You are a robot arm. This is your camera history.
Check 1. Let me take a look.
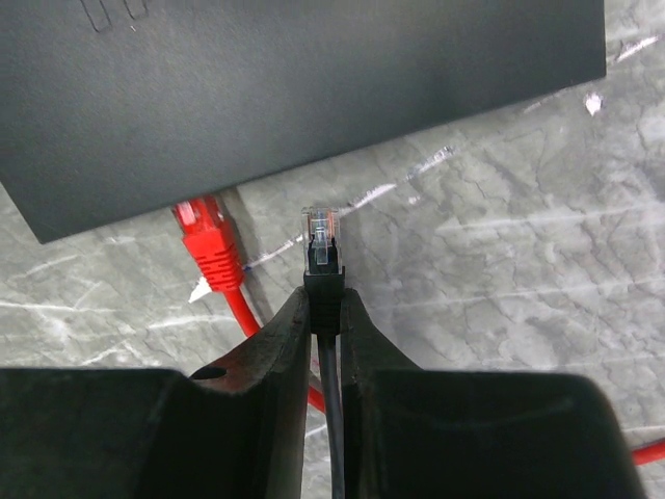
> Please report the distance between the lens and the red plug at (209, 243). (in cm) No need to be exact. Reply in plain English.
Looks like 13 centimetres.
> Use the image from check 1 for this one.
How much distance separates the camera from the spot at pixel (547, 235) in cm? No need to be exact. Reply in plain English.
Roughly 14 centimetres from the viewpoint.
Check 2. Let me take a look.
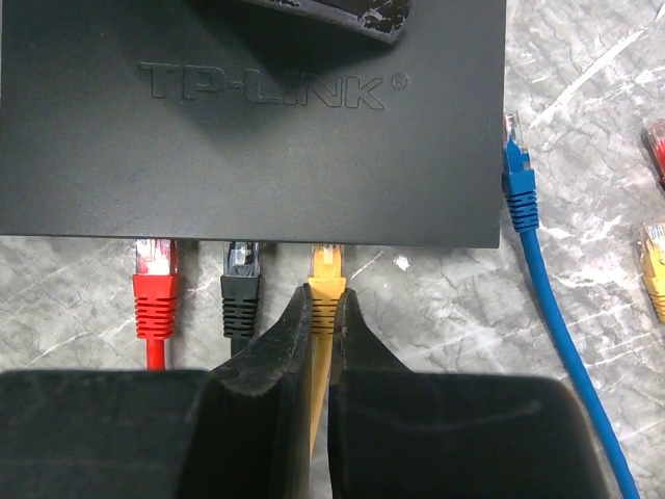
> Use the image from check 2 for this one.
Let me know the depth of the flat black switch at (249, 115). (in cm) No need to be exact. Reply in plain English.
It's roughly 13 centimetres from the lens.
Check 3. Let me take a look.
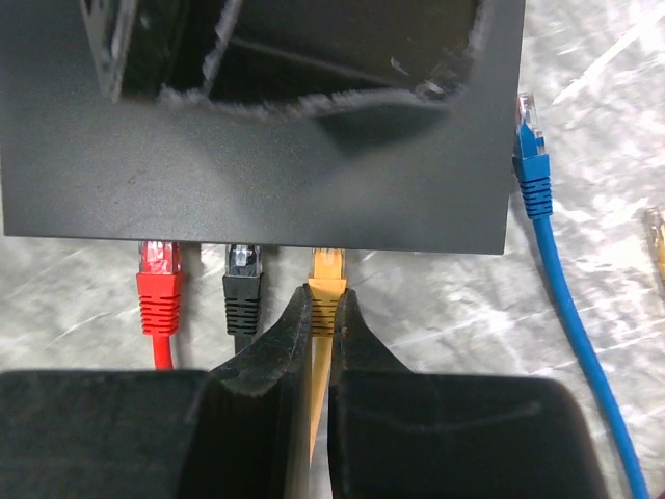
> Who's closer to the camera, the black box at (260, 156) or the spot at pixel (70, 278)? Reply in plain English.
It's the black box at (260, 156).
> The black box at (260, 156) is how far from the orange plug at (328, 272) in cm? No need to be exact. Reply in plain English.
About 5 centimetres apart.
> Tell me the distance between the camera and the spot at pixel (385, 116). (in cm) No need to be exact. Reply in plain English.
It's roughly 13 centimetres from the lens.
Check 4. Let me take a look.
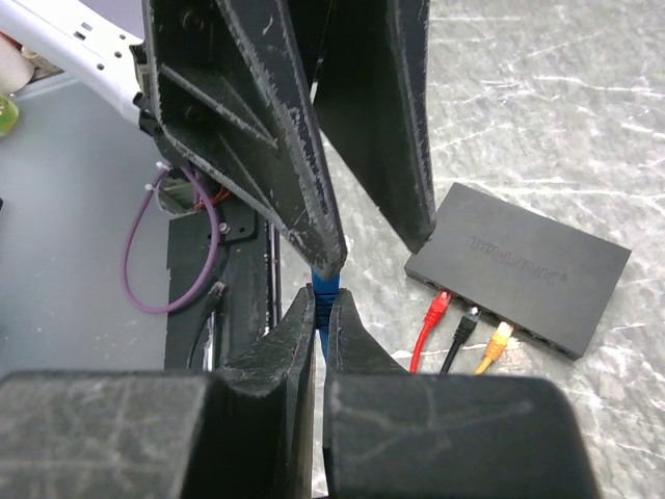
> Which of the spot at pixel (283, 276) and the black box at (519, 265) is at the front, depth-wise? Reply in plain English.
Should be the black box at (519, 265).
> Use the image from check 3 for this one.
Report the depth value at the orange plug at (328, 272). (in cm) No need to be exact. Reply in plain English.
The depth is 14 centimetres.
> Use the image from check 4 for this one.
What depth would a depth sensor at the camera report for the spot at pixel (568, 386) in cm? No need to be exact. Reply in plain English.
I'd estimate 33 centimetres.
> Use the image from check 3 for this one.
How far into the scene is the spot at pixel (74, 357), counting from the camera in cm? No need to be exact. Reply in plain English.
The depth is 16 centimetres.
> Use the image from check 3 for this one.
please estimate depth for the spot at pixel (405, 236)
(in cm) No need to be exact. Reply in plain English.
Maybe 13 centimetres.
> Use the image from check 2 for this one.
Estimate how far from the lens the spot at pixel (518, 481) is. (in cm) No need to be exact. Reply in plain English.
Its depth is about 3 centimetres.
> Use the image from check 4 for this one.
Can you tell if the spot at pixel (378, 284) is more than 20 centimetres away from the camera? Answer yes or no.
yes
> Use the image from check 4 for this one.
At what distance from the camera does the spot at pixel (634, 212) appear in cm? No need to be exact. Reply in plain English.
37 centimetres or so.
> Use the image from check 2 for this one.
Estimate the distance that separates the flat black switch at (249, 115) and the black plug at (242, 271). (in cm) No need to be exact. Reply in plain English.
roughly 5 centimetres
